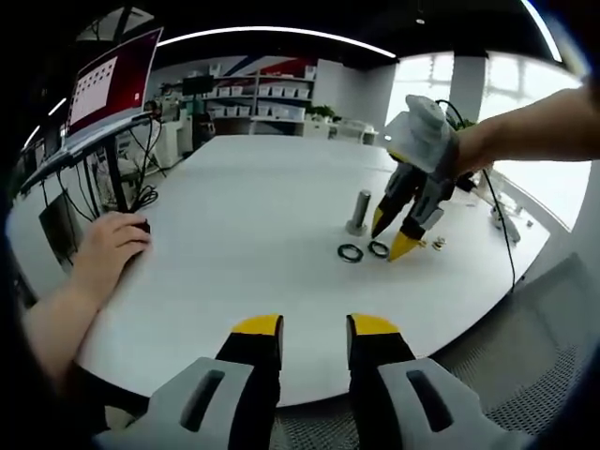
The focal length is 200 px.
the stud at pixel [361, 212] camera distance:
28.5 cm.
the washer at pixel [379, 248] distance from lens:
27.9 cm.
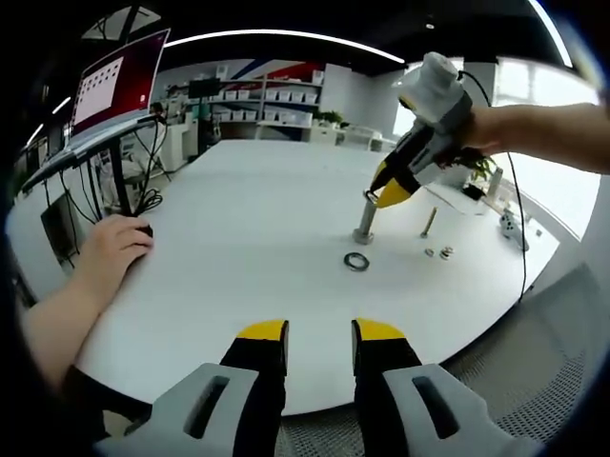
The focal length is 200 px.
the loose bolt at pixel [430, 221] camera distance:
33.2 cm.
the spot at [368, 326] distance from lens:
9.6 cm.
